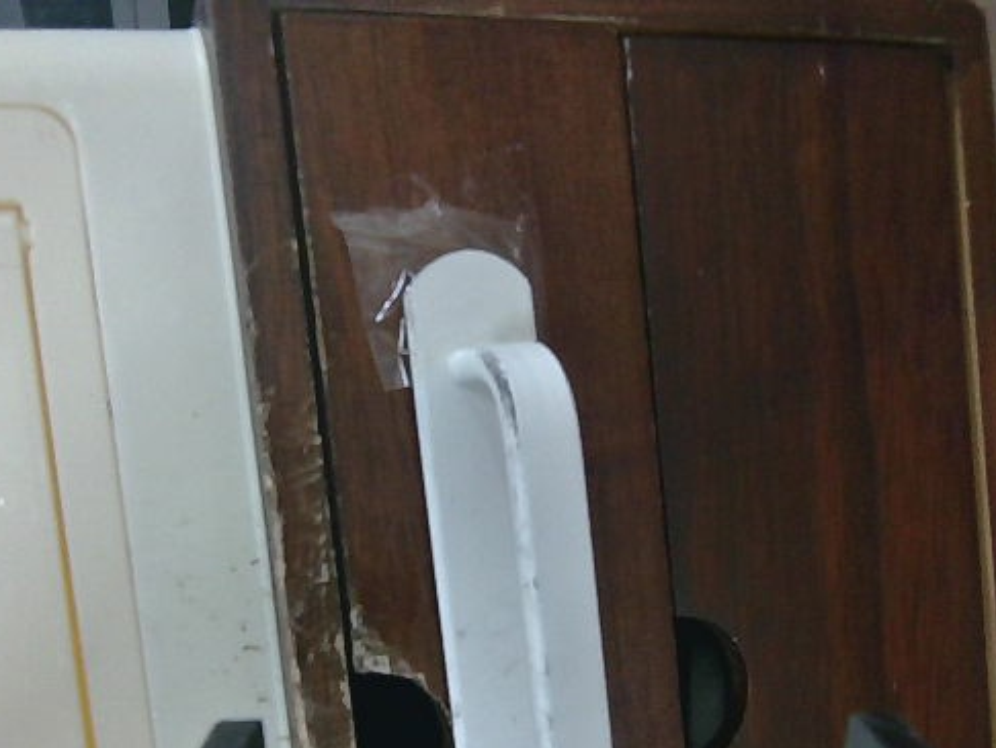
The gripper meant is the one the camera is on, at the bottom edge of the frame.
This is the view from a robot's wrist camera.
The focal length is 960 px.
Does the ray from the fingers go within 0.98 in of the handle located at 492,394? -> No.
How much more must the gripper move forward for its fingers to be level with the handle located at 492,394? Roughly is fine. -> 0.06 m.
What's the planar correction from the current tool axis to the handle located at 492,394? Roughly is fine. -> Left: 0.01 m / up: 0.05 m.
